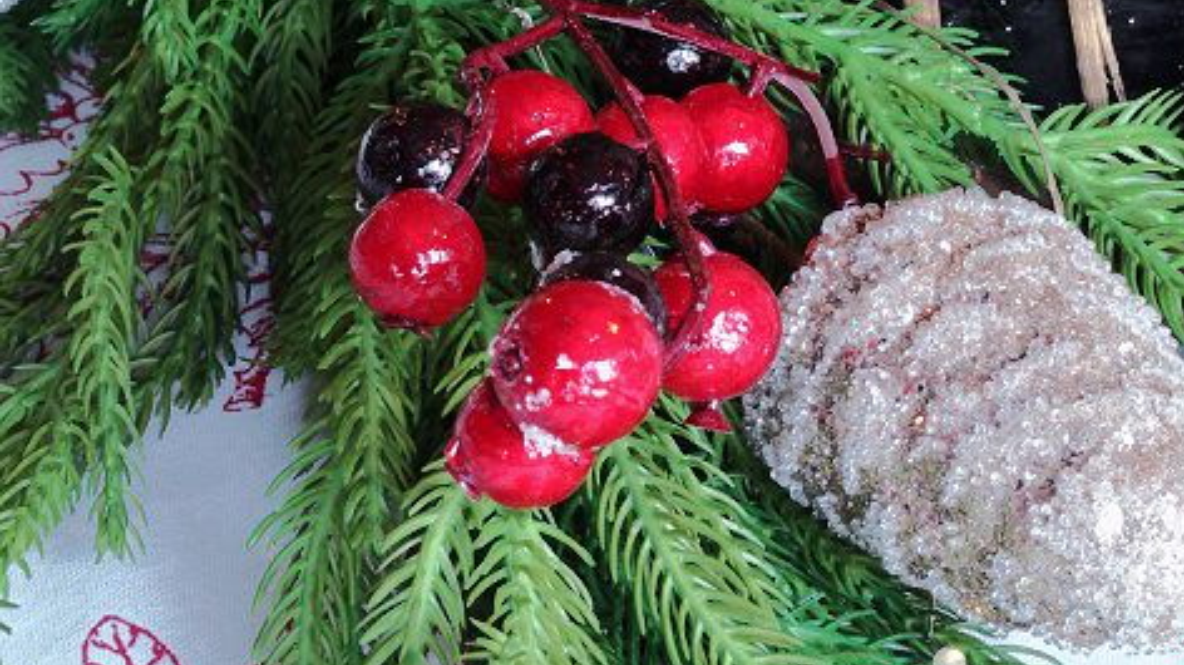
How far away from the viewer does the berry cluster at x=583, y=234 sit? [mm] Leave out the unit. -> 363
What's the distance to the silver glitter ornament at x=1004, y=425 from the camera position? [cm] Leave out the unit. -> 37.0
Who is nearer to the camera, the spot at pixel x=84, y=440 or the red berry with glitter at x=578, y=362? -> red berry with glitter at x=578, y=362
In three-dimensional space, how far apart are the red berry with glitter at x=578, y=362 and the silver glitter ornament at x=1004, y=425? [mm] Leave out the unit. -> 53
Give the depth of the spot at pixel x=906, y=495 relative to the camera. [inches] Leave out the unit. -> 14.8
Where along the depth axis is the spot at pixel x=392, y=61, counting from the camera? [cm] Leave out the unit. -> 42.2
